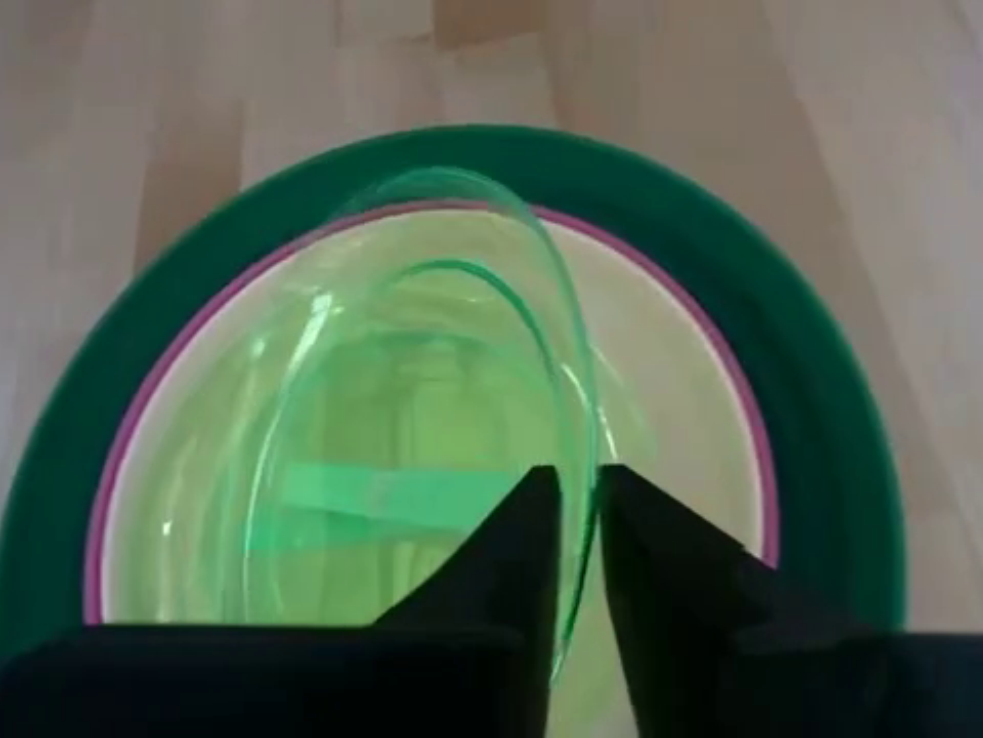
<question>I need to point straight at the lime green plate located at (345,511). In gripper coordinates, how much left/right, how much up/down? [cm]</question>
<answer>Move the gripper 6.0cm left and 4.8cm down.</answer>
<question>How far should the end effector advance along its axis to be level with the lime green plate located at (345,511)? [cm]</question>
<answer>About 7.2cm, forward only.</answer>
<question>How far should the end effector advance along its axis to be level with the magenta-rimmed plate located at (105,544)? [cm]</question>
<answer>About 6.4cm, forward only.</answer>
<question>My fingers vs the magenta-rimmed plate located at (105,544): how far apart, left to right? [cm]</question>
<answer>Looks like 12.7cm left.</answer>
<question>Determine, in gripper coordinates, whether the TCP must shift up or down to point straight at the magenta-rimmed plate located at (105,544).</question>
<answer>It's down in the gripper's frame.</answer>
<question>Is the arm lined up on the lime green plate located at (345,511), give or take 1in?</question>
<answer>No</answer>
